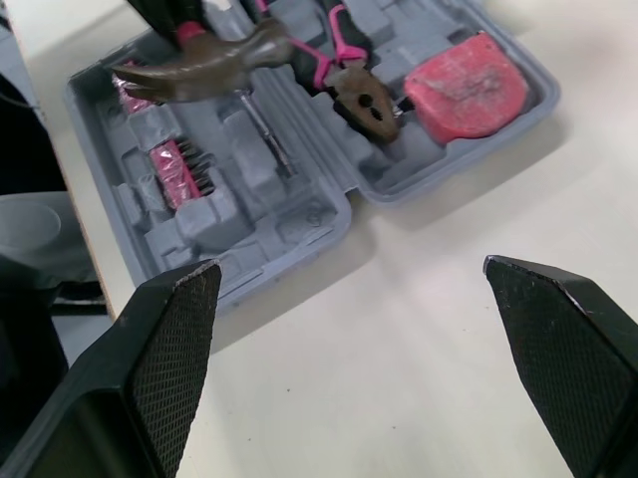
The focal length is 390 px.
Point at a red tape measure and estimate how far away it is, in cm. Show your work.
Location: (466, 86)
Endpoints: (420, 119), (515, 65)
Apparent size = √((515 - 420)² + (119 - 65)²) = 109 px
True size ≈ 5.8 cm
Depth = focal length · true size / apparent size = 390 · 5.8 / 109 = 20.8 cm
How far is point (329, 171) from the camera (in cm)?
20.8
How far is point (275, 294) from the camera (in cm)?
20.3
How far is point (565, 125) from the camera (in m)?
0.208
